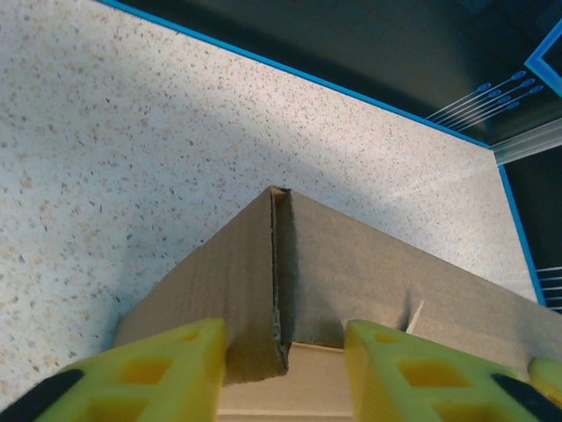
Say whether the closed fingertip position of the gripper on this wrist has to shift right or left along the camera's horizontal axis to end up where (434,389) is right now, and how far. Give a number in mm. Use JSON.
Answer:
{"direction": "right", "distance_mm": 25}

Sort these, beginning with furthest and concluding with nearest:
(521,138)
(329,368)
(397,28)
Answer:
(521,138)
(397,28)
(329,368)

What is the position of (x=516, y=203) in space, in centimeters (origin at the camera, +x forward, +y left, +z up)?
(71.5, -49.9, 1.5)

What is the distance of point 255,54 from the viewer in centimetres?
36.3

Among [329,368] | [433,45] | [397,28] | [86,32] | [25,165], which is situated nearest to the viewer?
[329,368]

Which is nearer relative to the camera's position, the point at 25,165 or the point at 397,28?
the point at 25,165

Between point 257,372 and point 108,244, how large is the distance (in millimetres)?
171

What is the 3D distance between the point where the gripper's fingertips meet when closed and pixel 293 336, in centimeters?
0.9

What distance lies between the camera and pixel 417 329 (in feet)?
0.383

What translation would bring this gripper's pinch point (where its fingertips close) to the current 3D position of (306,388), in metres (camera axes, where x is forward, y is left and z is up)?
(0.015, -0.007, -0.022)

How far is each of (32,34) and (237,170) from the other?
167 millimetres

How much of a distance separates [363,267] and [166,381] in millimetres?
72

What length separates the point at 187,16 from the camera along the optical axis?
0.998ft

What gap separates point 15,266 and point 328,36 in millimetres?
338

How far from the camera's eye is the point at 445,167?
541 mm

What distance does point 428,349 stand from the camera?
0.071 metres

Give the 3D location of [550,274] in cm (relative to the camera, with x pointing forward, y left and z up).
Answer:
(66.3, -52.8, -12.6)

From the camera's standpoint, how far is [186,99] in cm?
28.2

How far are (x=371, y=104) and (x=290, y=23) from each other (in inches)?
7.27

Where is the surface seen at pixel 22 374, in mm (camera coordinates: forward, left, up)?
(176, 134, -85)

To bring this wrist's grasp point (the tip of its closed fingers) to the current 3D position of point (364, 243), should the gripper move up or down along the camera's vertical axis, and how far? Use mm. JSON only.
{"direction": "up", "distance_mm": 23}

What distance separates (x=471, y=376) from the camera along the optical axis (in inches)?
2.41

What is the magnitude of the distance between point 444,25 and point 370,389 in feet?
1.345

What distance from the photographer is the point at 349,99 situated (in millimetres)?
427

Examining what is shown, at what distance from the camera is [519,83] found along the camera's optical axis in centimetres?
50.0

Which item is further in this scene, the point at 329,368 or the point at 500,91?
the point at 500,91
